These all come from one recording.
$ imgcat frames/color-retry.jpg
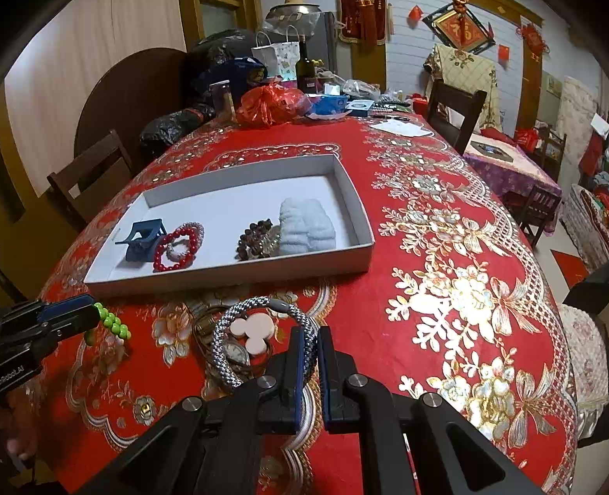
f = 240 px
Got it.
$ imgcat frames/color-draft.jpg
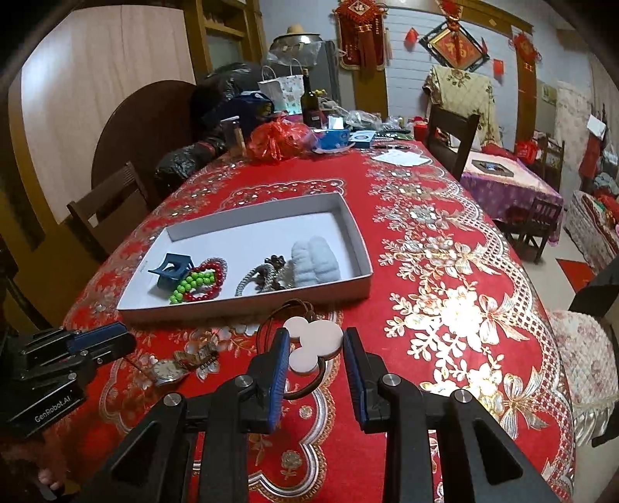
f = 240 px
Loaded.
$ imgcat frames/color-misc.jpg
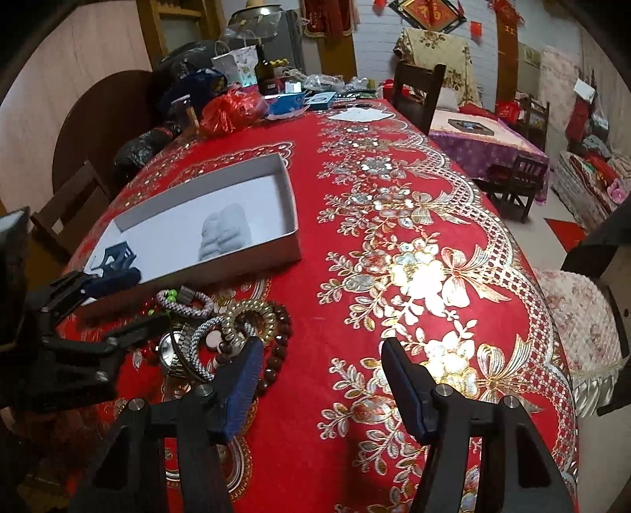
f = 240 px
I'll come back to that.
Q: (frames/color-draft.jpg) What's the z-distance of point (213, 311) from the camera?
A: Roughly 251 millimeters from the viewpoint.
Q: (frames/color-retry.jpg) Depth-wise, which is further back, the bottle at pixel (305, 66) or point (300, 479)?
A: The bottle at pixel (305, 66), it's more distant.
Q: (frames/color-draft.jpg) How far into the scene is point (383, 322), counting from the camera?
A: The camera is 231 millimeters from point (383, 322).
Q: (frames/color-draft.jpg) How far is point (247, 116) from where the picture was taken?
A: Estimated at 763 millimeters.
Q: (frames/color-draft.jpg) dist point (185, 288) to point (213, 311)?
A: I get 69 millimeters.
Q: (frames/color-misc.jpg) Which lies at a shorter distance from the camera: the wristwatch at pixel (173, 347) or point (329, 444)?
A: point (329, 444)
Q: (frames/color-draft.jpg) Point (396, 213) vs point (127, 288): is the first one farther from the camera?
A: Yes.
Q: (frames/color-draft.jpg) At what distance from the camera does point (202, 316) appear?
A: I'd say 258 millimeters.
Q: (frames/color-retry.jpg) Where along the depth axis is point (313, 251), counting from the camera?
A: Around 193 millimeters.
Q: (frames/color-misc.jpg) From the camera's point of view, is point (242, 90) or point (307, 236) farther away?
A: Point (242, 90) is further.
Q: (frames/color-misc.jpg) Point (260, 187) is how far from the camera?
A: Its depth is about 332 millimeters.
